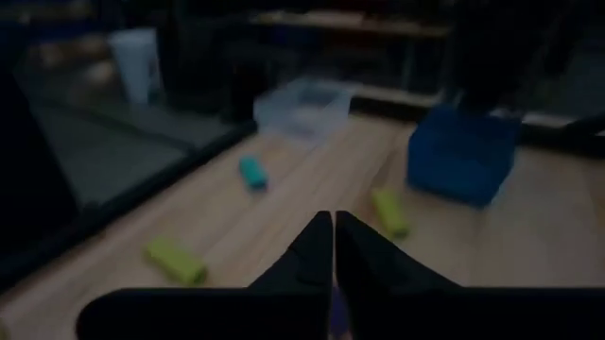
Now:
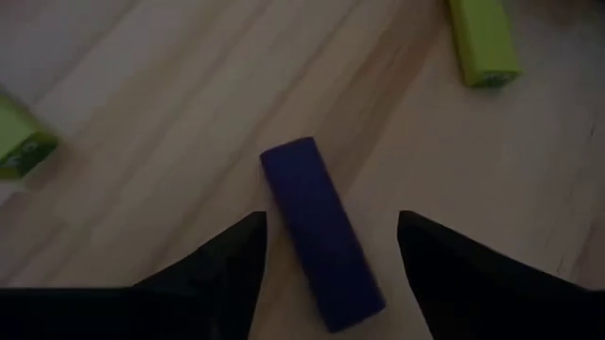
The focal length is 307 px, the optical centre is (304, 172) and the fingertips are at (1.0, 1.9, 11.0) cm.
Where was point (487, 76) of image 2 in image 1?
[393, 231]
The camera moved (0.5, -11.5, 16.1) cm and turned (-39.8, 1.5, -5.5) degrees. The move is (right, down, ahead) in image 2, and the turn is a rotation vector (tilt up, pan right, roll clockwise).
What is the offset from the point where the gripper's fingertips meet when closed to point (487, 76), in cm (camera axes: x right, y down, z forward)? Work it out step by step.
Same point in image 1: (393, 231)
Lens distortion: small
With the camera's turn undone = (393, 231) rotated by (39.8, -1.5, 5.5) degrees = (398, 13)
Disparity in x = 398 - 487 = -89 px
Pixels from centre = 398 - 304 = 94 px
Depth = (focal length * move right - pixels from centre * move ahead) / disparity = (307 * 0.5 - 94 * 16.1) / (-89) = (153.5 - 1513.4) / (-89) = -1359.9 / (-89) = 15.3 cm
Right of the camera = (x - centre x) * depth / focal length = (487 - 304) * 15.3 / 307 = 9.1 cm
Down from the camera = (y - centre y) * depth / focal length = (76 - 172) * 15.3 / 307 = -4.8 cm
Offset = (right, down, depth) - fingertips = (9.1, -4.8, 15.3) - (1.0, 1.9, 11.0) = (8.1, -6.7, 4.3) cm
Between the fingers? no
